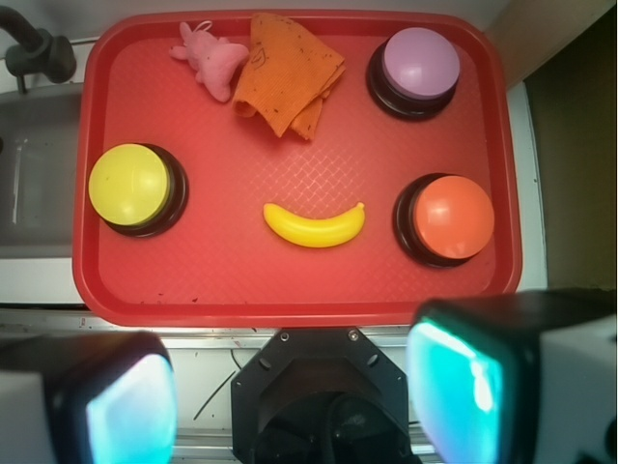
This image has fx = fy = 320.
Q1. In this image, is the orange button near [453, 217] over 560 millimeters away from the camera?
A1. nope

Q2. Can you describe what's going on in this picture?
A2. The camera looks down past a gripper at a tray holding a handful of objects. There are three round push buttons with dark bases, along with a cloth, a small plush toy and a piece of fake-looking fruit. Part of a grey sink and a tap can be seen at the left.

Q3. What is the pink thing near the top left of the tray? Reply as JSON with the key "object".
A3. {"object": "small pink soft toy"}

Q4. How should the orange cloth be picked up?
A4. Pinch a fold and lift gently.

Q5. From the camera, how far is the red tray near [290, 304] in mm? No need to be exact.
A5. approximately 289 millimeters

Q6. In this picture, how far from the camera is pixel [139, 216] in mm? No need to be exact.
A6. approximately 264 millimeters

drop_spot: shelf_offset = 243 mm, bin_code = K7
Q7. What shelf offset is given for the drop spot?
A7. The shelf offset for the drop spot is 243 mm.

